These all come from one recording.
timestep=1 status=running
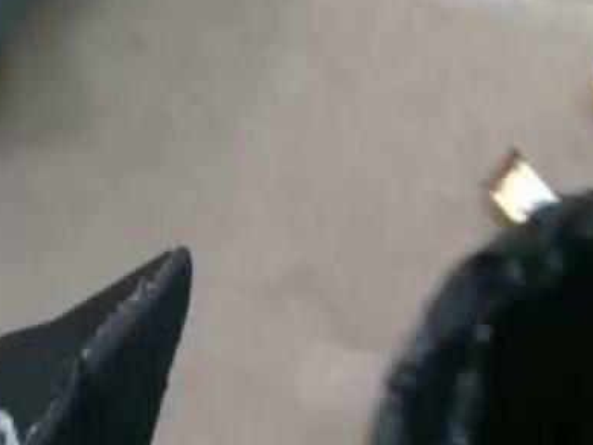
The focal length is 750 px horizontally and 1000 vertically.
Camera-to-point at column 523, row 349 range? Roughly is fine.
Roughly 305 millimetres
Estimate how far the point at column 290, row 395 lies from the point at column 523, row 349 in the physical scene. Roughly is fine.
Roughly 277 millimetres
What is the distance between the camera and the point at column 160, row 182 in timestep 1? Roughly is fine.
Roughly 685 millimetres
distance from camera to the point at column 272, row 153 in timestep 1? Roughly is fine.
Roughly 694 millimetres
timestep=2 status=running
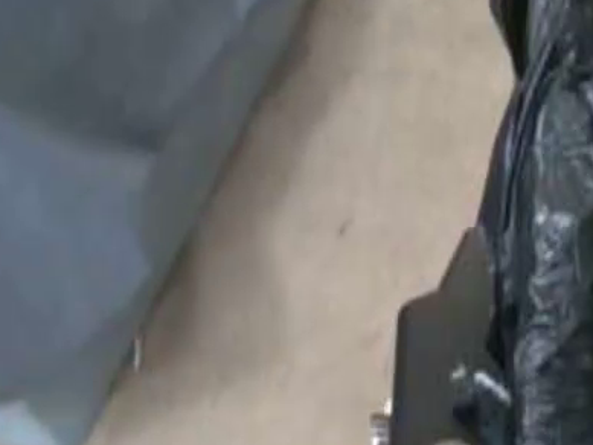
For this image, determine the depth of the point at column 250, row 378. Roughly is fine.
Roughly 560 millimetres
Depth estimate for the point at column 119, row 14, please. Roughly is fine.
Roughly 488 millimetres
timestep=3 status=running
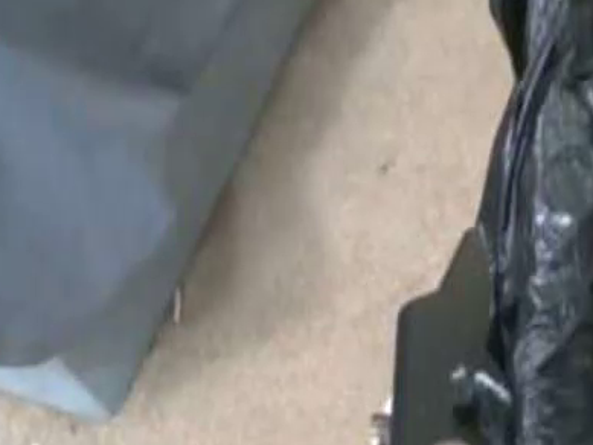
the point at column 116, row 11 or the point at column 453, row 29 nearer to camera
The point at column 116, row 11
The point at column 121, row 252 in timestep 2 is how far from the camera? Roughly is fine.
Roughly 433 millimetres
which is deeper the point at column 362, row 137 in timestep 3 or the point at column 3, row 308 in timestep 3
The point at column 362, row 137 in timestep 3
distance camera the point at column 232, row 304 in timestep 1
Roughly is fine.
Roughly 606 millimetres
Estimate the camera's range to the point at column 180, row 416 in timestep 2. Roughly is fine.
Roughly 563 millimetres
